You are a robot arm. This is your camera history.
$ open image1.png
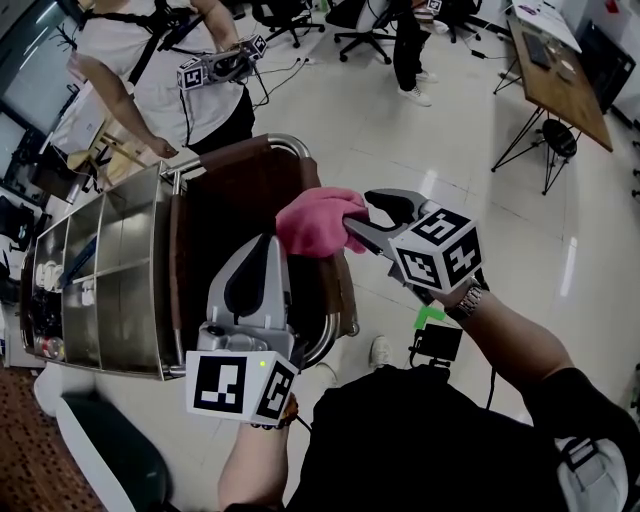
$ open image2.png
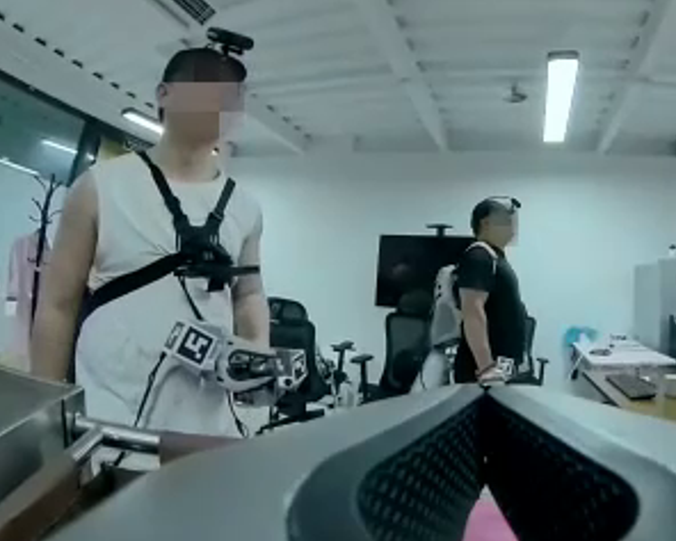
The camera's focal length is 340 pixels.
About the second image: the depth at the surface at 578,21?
171 centimeters
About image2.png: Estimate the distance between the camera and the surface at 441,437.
9 centimeters
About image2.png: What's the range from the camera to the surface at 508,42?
217 centimeters
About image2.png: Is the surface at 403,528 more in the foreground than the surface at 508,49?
yes
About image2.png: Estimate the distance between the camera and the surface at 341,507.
6 centimeters
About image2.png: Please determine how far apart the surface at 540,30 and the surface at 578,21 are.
32 centimeters
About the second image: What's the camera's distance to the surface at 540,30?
195 centimeters
